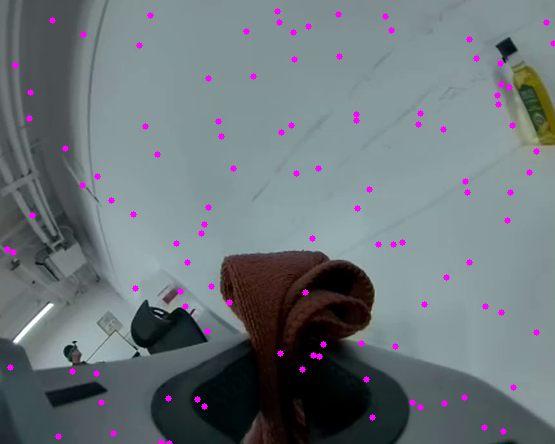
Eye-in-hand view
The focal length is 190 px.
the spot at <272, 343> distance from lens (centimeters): 8.0
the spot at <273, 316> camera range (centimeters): 8.5
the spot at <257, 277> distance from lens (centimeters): 9.5
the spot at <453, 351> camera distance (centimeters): 27.1
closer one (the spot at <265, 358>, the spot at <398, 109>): spot at <265, 358>
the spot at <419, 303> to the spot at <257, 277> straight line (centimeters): 35.5
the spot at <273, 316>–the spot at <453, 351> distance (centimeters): 48.1
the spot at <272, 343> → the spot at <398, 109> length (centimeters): 31.5
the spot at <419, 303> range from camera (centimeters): 29.0
